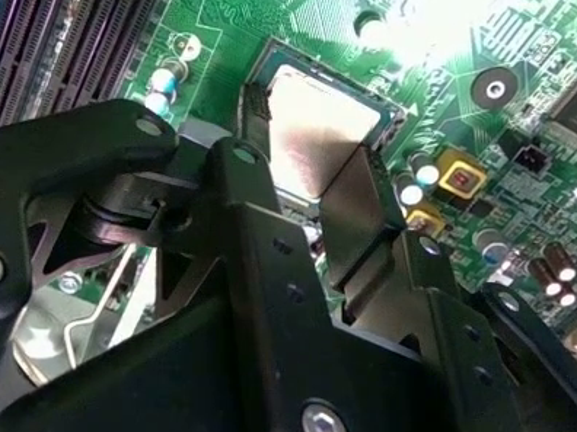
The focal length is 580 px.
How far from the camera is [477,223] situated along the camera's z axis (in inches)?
7.06

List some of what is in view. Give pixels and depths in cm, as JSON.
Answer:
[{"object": "cpu", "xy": [306, 117], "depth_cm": 15.2}]

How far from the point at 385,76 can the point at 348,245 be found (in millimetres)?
47

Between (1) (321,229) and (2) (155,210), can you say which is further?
(1) (321,229)

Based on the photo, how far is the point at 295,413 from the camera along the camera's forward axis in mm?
65

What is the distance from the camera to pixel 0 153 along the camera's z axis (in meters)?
0.083

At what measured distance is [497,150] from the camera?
165mm

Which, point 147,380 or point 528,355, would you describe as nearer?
point 147,380

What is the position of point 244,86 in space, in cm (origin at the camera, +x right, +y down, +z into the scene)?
(-1.1, -3.3, 14.6)

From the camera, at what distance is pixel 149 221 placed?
0.111 metres

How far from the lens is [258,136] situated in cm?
12.6

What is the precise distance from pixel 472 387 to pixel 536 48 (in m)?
0.099

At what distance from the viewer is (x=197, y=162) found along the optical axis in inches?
4.53

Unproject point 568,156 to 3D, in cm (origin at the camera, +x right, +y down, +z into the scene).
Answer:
(8.0, -1.7, 16.7)

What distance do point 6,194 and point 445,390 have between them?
68 millimetres

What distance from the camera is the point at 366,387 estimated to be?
0.083 metres

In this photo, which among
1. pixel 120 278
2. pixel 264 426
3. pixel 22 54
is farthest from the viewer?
pixel 120 278
